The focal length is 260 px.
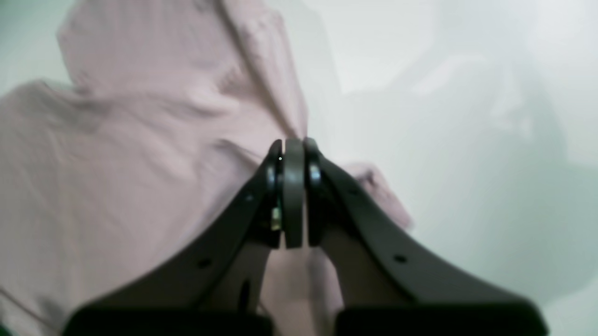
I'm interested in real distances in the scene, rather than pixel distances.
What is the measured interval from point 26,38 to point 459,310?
0.387 meters

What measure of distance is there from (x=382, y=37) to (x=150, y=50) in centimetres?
16.8

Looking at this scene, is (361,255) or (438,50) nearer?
(361,255)

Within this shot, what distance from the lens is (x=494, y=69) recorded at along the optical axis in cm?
13.2

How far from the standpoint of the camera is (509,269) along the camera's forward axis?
0.141 m

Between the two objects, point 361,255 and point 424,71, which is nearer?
point 361,255

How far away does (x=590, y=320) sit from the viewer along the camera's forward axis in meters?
0.133

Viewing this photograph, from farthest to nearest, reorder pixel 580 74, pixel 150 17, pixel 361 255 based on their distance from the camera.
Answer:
pixel 150 17, pixel 580 74, pixel 361 255

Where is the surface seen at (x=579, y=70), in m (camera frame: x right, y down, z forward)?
(0.139, -0.048, 0.124)

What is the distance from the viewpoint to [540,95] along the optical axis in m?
0.129

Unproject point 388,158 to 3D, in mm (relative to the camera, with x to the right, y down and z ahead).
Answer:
(54, -6, 154)

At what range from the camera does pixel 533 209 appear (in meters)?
0.135

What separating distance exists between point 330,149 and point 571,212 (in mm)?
131

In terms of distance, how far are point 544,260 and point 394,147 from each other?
100mm

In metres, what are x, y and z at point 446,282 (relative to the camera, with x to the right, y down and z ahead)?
(0.029, 0.023, 0.051)

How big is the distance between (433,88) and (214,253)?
141 mm

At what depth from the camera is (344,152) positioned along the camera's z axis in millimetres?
162

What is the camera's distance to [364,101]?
15.5 cm

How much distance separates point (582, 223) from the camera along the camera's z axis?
0.130 m

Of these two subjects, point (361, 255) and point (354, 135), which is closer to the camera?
point (361, 255)

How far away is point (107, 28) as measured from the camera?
0.665 ft

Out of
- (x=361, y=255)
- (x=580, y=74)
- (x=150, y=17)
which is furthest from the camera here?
(x=150, y=17)

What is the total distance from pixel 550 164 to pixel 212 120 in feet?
0.651
